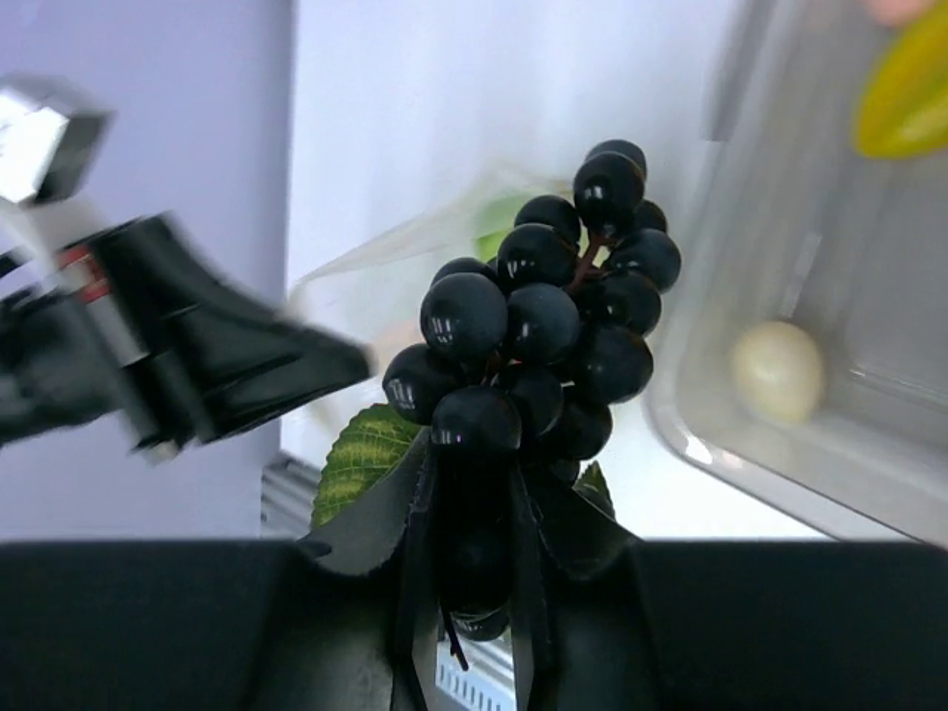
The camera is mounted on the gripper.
How much jaw opening does the dark grape at column 541, row 334 require (cm)?
1.7 cm
